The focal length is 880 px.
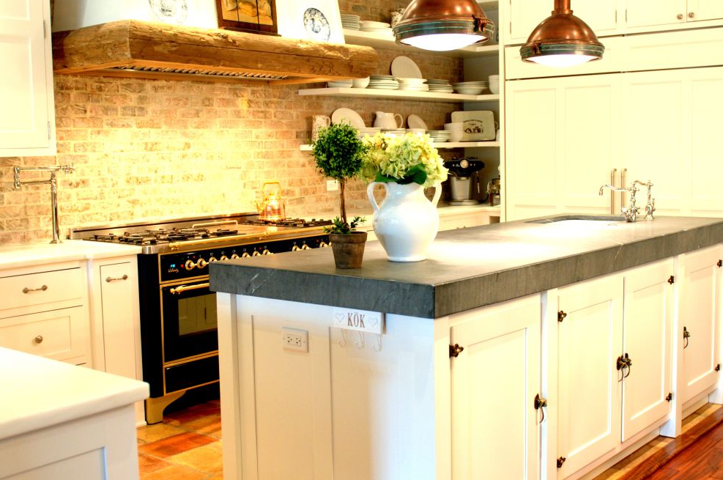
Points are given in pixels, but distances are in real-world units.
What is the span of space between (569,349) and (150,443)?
2.04 m

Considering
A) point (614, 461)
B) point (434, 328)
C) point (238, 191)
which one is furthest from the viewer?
point (238, 191)

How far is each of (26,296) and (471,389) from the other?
216cm

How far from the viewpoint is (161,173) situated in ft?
16.6

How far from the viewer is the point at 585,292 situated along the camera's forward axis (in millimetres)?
3267

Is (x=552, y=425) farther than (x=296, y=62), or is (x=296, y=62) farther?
(x=296, y=62)

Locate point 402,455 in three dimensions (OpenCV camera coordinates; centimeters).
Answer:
(12, 64, 263)

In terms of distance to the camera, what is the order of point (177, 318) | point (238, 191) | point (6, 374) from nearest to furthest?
point (6, 374)
point (177, 318)
point (238, 191)

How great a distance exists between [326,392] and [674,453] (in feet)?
5.96

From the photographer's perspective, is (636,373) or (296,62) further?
(296,62)

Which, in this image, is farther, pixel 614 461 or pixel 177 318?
pixel 177 318

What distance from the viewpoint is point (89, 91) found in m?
4.69

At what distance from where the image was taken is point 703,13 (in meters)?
5.43

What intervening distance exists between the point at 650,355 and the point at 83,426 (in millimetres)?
2764

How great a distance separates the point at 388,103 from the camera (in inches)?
264

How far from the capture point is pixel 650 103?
225 inches

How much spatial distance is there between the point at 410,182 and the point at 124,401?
4.57ft

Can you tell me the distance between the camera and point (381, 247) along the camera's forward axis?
3.42 metres

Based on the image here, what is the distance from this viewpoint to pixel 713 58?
5436 millimetres

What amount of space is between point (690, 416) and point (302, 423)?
7.69 ft

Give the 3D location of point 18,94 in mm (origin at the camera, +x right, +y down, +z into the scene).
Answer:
(-1577, -668, 4075)

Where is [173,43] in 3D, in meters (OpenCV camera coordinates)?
(-0.91, -0.95, 4.27)

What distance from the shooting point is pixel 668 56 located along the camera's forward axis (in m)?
5.60
